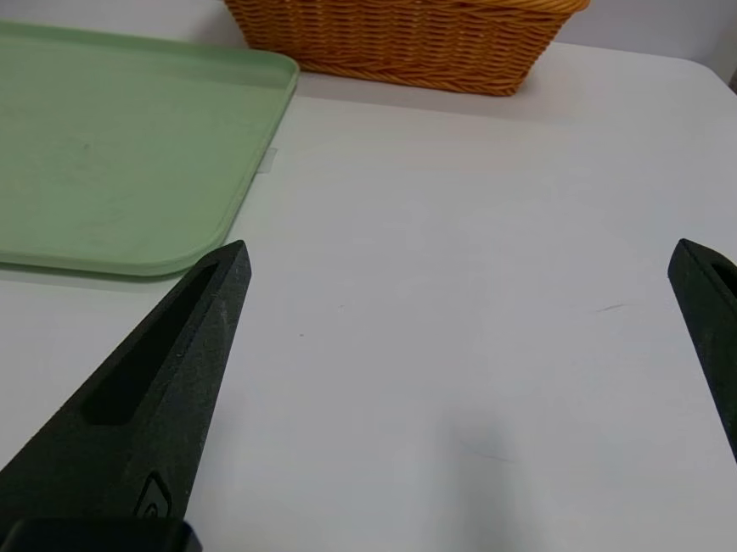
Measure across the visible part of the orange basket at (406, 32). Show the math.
True size ≈ 24.5 cm
Opposite edges: (243, 34), (556, 34)
Size in pixels = 556 − 243 = 313 px
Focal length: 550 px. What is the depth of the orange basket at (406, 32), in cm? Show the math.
Distance = focal length × true size / size in pixels = 550 × 24.5 / 313 = 43.1 cm
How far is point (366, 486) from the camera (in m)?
0.196
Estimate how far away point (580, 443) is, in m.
0.218
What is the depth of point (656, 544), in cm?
19.0
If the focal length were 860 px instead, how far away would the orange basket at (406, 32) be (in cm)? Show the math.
Distance = focal length × true size / size in pixels = 860 × 24.5 / 313 = 67.3 cm
